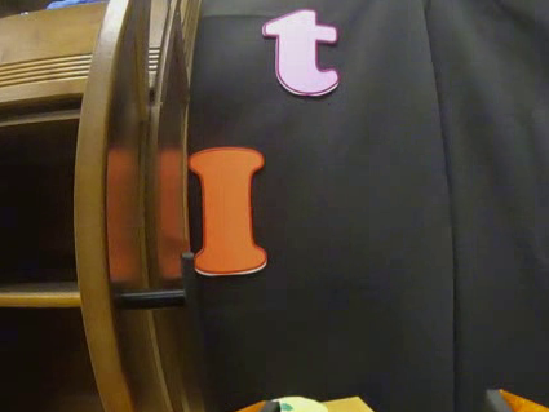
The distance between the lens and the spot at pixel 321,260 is 100 cm.
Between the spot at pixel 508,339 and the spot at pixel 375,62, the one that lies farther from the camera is the spot at pixel 375,62.
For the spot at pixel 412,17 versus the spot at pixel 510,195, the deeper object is the spot at pixel 412,17.
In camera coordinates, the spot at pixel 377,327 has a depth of 98 cm.
